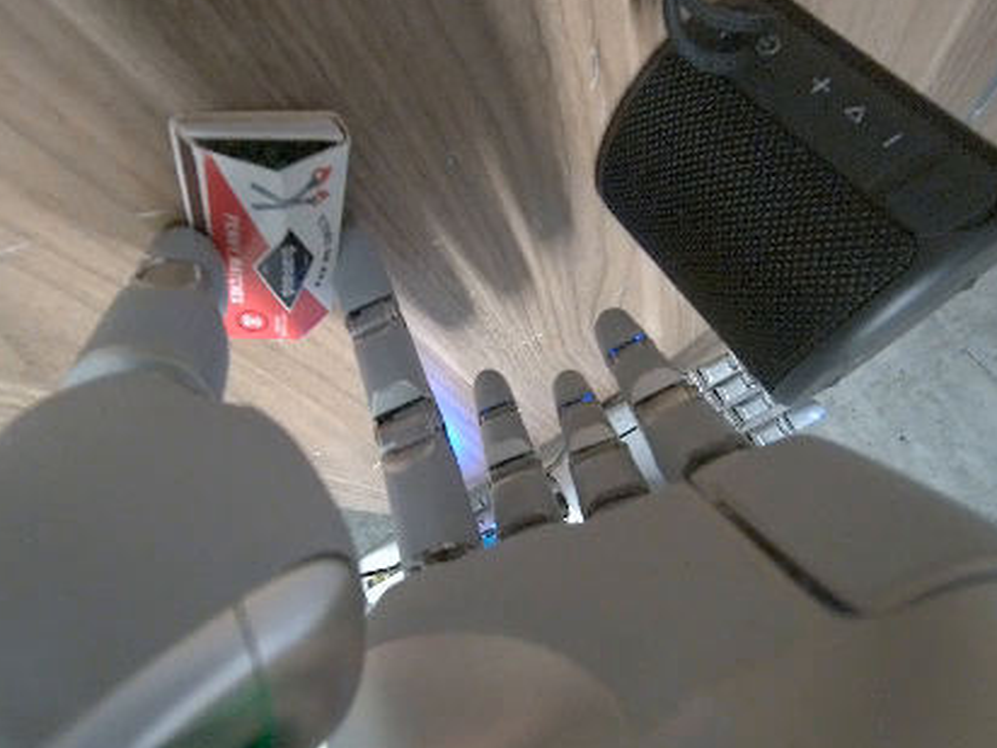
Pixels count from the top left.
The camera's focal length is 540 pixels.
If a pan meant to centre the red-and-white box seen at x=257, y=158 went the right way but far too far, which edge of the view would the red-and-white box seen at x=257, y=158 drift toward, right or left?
right
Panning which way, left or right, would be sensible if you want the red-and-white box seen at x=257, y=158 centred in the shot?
left
